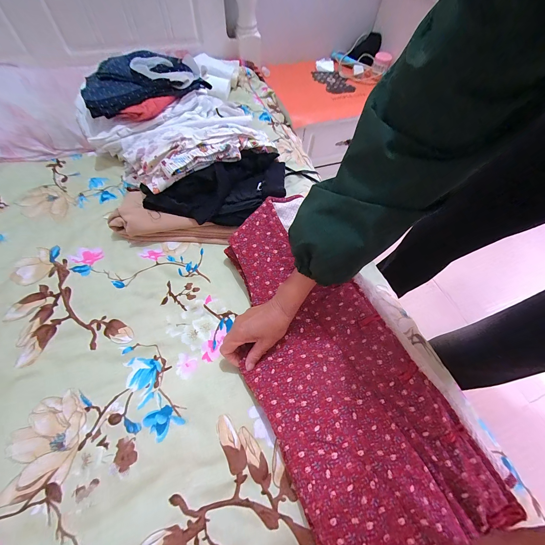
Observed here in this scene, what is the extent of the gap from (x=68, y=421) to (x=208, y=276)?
299 millimetres

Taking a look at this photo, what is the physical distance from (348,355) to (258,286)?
18.5 centimetres

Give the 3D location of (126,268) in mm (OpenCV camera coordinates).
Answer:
(-292, -8, 486)

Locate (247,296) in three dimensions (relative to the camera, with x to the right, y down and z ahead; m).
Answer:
(-0.047, 0.045, 0.462)

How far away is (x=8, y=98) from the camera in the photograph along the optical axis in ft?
2.192

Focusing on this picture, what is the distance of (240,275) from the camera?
48.4cm

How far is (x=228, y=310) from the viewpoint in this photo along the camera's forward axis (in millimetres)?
444

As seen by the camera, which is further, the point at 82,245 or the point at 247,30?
the point at 247,30

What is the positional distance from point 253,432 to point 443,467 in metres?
0.247

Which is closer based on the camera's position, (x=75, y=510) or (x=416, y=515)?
(x=416, y=515)

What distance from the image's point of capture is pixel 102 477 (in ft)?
1.060

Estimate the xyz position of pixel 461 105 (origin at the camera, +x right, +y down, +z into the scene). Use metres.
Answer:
(0.167, -0.147, 0.214)

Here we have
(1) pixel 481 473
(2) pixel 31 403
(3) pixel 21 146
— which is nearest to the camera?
(1) pixel 481 473

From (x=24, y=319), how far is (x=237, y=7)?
104.7cm

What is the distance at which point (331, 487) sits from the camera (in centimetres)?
28.7

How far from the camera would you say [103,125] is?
1.972 feet

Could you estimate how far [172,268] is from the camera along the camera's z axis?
1.590 ft

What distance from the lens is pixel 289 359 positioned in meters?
0.370

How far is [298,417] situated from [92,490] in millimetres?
284

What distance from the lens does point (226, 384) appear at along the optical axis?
0.386 m

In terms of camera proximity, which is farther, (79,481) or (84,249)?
(84,249)

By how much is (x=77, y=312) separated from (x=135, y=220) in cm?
19.9

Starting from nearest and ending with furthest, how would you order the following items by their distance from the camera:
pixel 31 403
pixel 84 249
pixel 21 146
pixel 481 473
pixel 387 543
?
1. pixel 387 543
2. pixel 481 473
3. pixel 31 403
4. pixel 84 249
5. pixel 21 146
